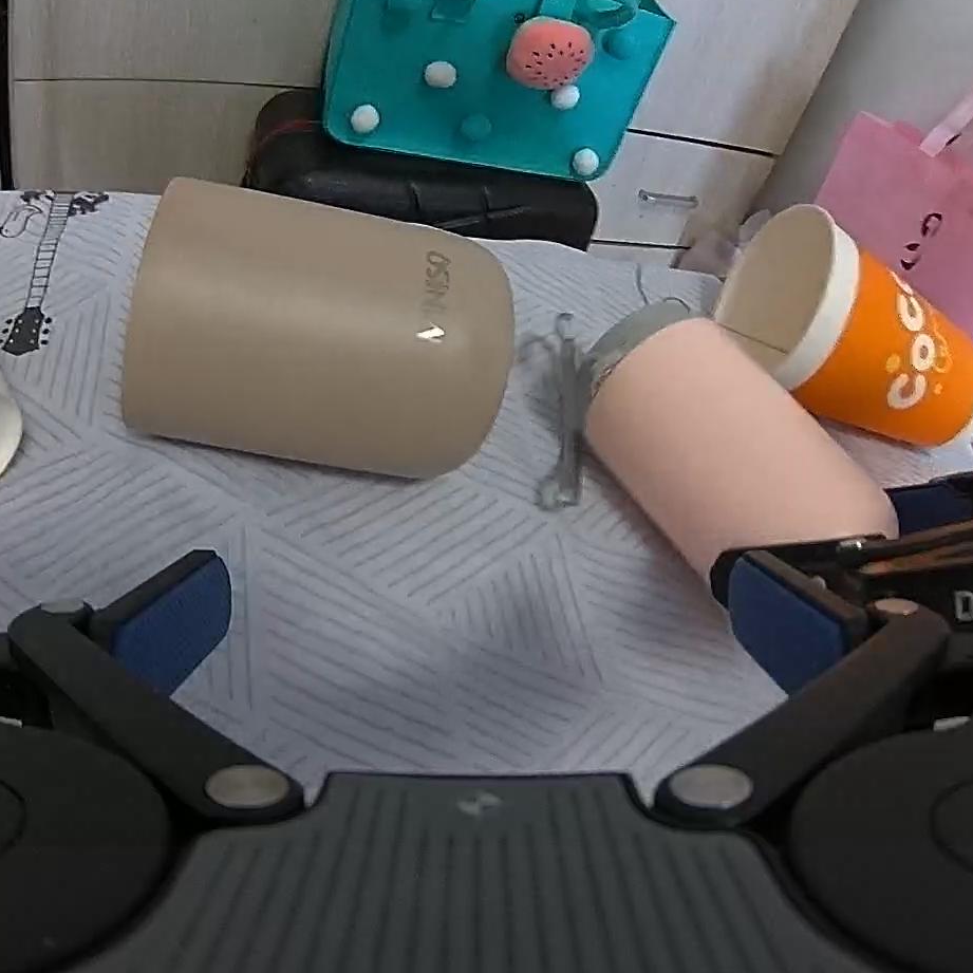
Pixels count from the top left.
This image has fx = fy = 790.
Assuming the orange cup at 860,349 stays put, should the teal felt bag at 478,43 be carried down or up in the picture to reach it? Answer: Down
I'm curious, is the beige tumbler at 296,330 narrower than 4 centimetres? Answer: No
to bring the beige tumbler to the teal felt bag at 478,43, closer to camera or farther from camera? Answer: Farther
If the orange cup were pushed to the teal felt bag at 478,43, would it move closer to the viewer or farther from the viewer? Answer: Farther
